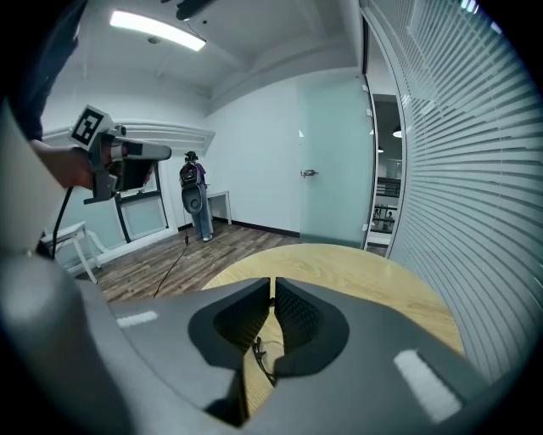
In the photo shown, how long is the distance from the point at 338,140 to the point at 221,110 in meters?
2.341

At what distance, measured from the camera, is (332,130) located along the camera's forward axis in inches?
50.45

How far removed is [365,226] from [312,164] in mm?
1027

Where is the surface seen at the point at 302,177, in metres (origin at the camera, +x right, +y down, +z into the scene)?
(0.379, -0.507, 1.654)

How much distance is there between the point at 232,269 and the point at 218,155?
2696 mm

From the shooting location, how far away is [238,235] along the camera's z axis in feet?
7.091

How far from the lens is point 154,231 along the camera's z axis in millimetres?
2145

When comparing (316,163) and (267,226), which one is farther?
(267,226)

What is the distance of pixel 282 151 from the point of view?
1710 millimetres

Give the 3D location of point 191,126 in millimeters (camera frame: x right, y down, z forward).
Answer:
(-1491, -1616, 1791)

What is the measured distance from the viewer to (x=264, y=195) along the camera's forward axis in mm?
2083

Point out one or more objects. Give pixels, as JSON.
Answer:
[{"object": "stand", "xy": [196, 200]}, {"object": "glasses", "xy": [260, 356]}]

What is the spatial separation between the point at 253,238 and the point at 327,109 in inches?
82.99

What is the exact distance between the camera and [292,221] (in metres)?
1.948

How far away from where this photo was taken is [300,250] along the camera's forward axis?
42.9 centimetres

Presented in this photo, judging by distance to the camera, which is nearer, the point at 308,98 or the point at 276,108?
the point at 308,98

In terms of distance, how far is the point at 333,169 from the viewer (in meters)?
1.424

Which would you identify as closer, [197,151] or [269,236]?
[269,236]
